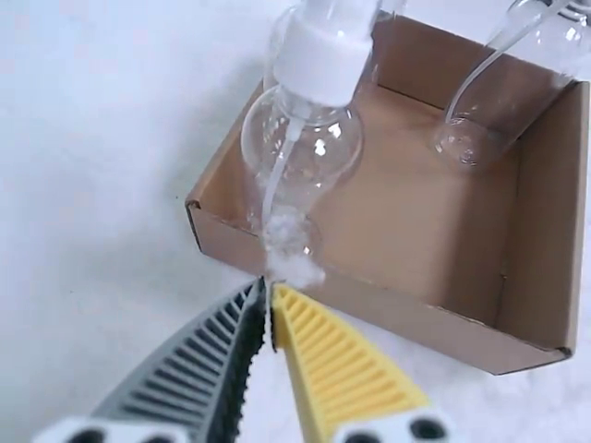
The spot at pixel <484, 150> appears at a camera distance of 0.251 m.
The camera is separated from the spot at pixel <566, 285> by 0.158 m.
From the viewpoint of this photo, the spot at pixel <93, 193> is 0.224 m away.
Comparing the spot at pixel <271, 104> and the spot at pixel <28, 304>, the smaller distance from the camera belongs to the spot at pixel <271, 104>.
